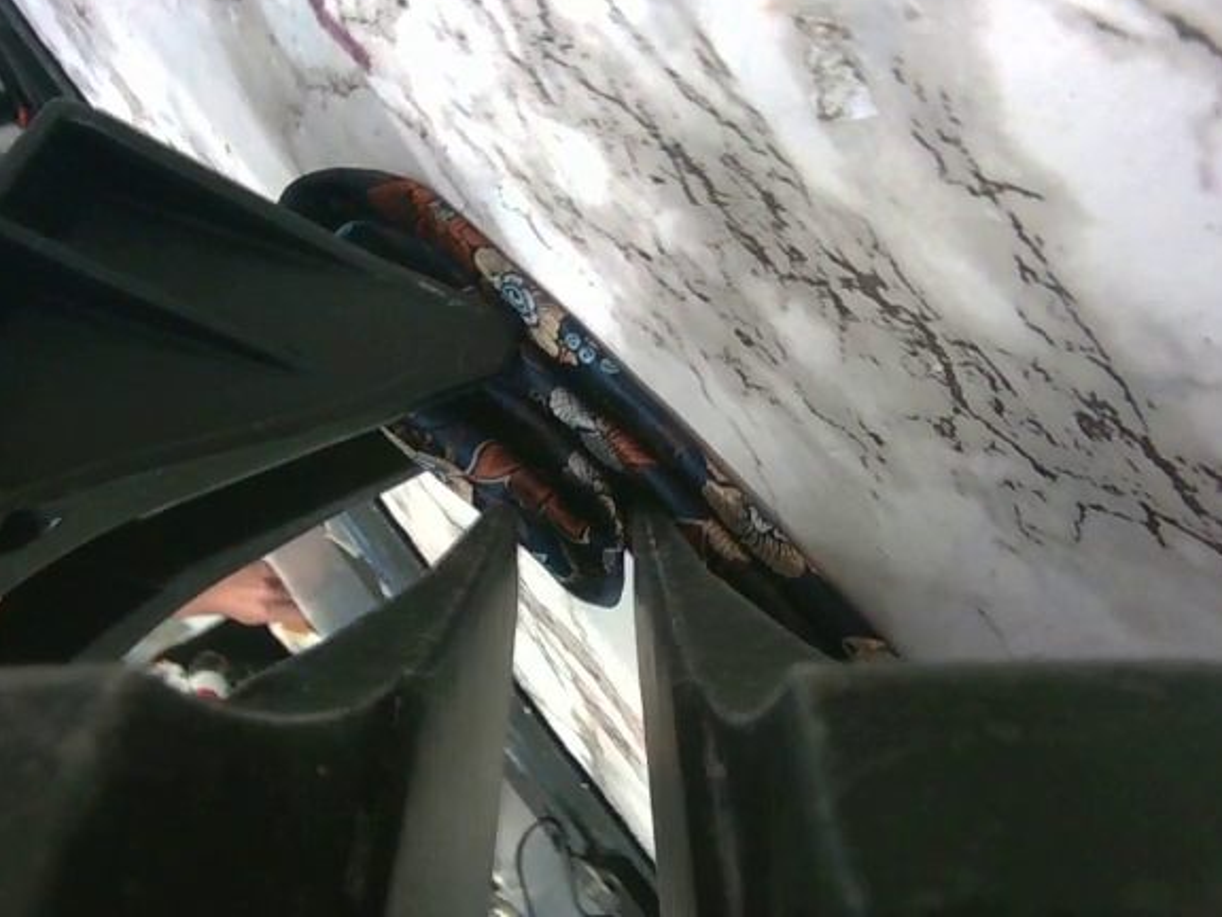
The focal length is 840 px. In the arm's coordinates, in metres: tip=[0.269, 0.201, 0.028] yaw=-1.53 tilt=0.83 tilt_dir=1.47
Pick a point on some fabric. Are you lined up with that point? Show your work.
Fabric: pixel (565, 440)
Spot straight below the gripper: (577, 521)
Error right in the image: about -0.010 m
Error up in the image: about 0.009 m
Image right, in the arm's axes = (cos(yaw), sin(yaw)) = (cos(-1.53), sin(-1.53)) = (0.041, -0.999)
Image up, in the arm's axes = (-sin(yaw), cos(yaw)) = (0.999, 0.041)
Move = error right * image right + error up * image up = -0.010 * (0.041, -0.999) + 0.009 * (0.999, 0.041) = (0.009, 0.010) m
New position = tip + move = (0.269, 0.201) + (0.009, 0.010) = (0.278, 0.211) m
Distance to move = sqrt(0.009^2 + 0.010^2) = 0.013 m
Lined up (within 0.02 m)? 0.013 < 0.02, so yes
